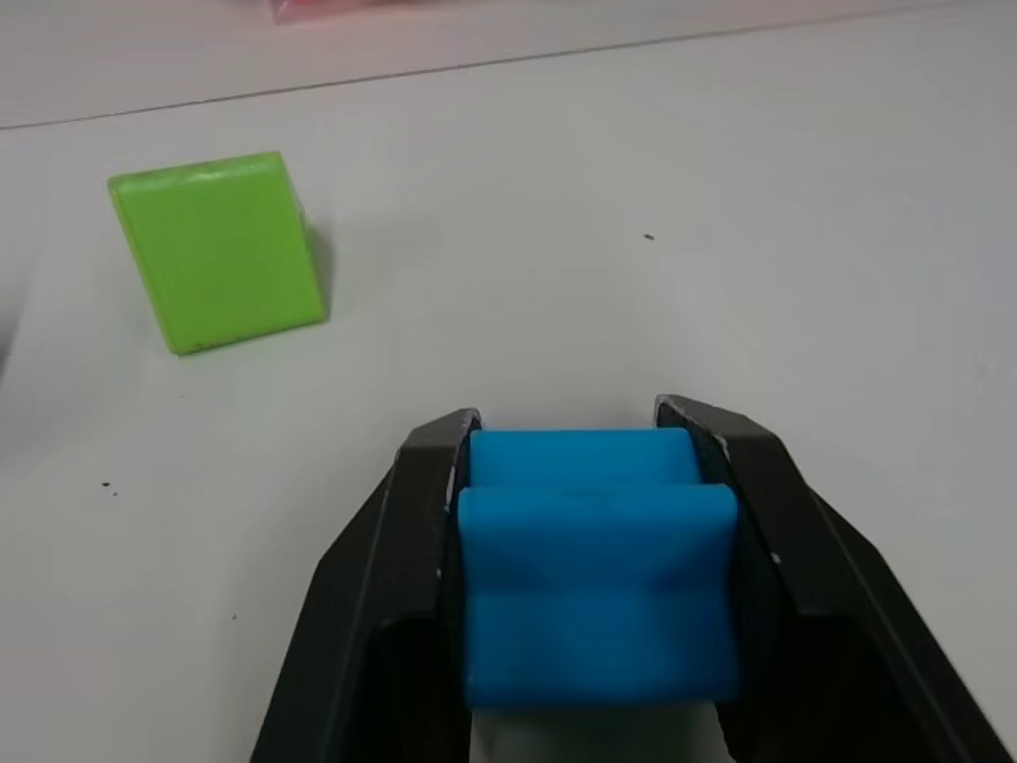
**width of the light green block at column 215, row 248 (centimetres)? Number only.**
3.3

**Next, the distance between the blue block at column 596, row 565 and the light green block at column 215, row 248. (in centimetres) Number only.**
9.9

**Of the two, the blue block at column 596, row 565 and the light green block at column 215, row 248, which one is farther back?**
light green block

